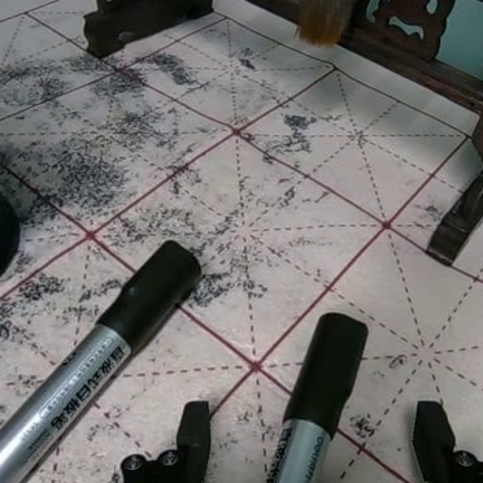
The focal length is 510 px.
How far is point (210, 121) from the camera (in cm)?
29.6
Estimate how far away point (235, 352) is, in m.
0.21
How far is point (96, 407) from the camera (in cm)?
18.7
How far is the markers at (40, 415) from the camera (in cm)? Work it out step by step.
Actual size ≈ 1.7 cm
Endpoints: (24, 401), (61, 434)
Apparent size = √((61 - 24)² + (434 - 401)²) = 50 px
Depth = focal length × actual size / apparent size = 510 × 1.7 / 50 = 17.3 cm
